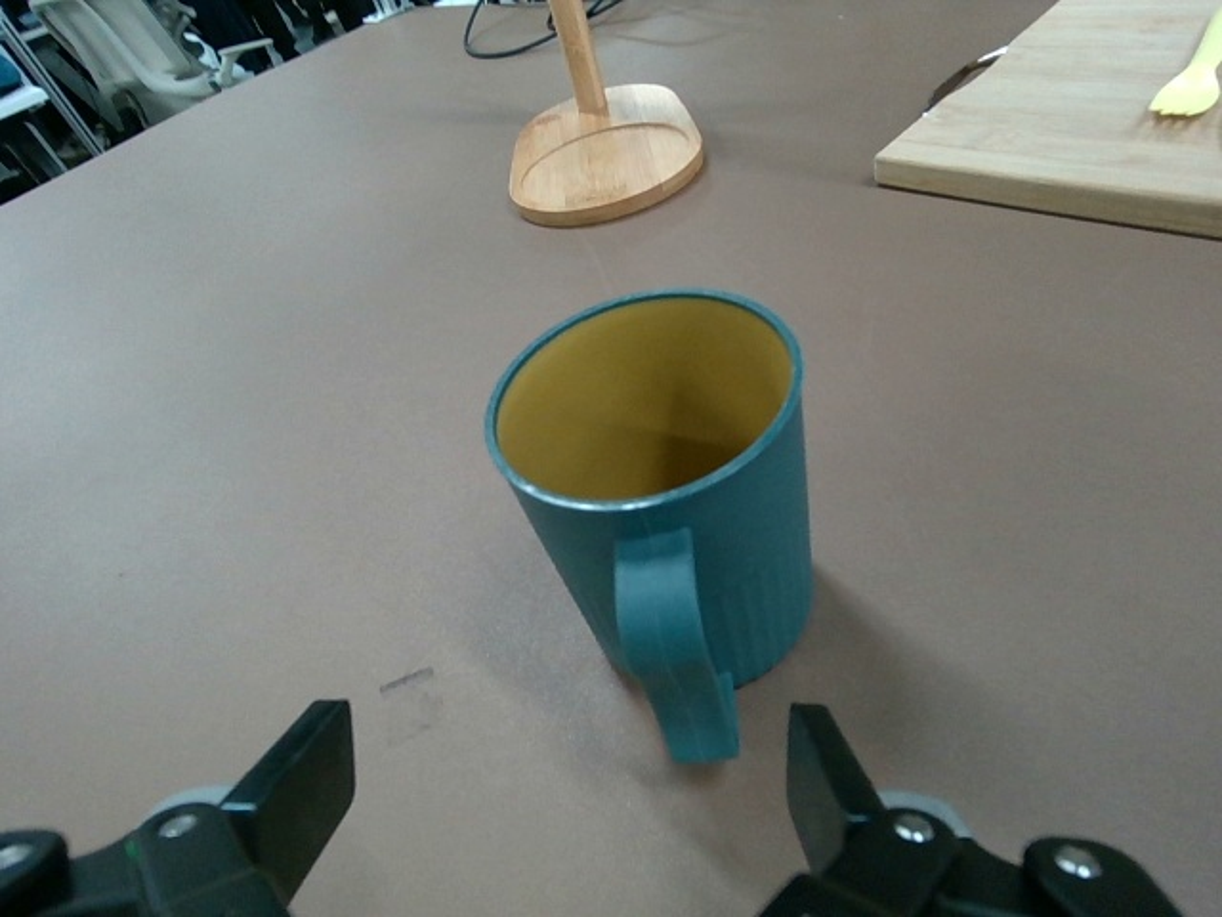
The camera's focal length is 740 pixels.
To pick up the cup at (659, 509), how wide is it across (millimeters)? roughly 71mm
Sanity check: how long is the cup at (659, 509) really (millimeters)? roughly 121mm
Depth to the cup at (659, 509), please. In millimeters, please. roughly 161mm
